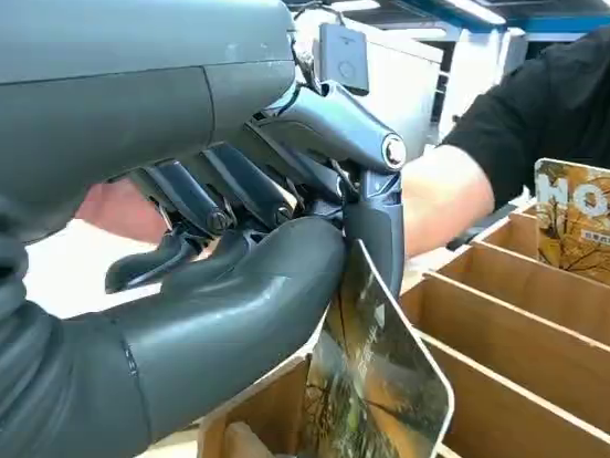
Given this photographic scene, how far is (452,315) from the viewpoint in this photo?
0.155m

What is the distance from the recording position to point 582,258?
0.144 metres

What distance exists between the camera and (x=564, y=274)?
148 mm

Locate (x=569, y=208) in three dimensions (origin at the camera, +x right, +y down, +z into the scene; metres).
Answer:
(0.081, -0.006, 0.139)

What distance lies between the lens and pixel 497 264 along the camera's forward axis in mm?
168

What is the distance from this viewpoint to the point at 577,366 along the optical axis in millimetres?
123

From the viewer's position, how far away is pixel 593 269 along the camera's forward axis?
0.142m

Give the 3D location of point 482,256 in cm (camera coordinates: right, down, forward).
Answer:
(6.6, 1.0, 17.3)

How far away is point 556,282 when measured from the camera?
0.493ft

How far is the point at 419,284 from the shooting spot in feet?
0.532
